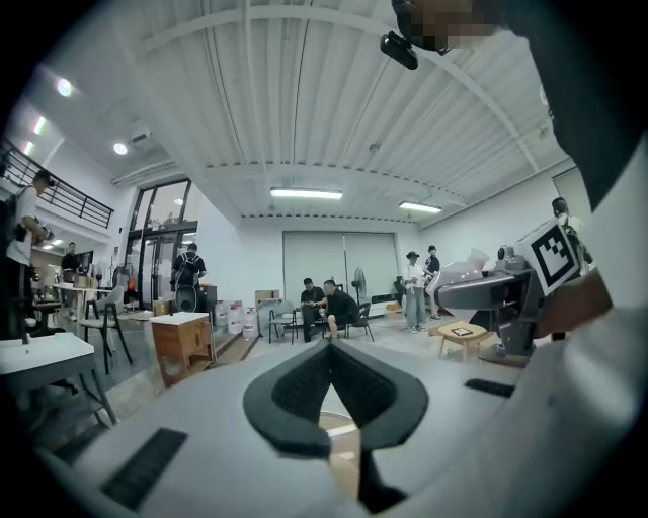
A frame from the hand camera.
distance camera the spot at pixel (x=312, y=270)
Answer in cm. 400cm.
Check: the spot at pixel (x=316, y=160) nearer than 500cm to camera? Yes.
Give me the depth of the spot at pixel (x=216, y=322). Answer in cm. 270cm.
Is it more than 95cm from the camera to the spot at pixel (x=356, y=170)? Yes.
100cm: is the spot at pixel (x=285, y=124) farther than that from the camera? Yes.
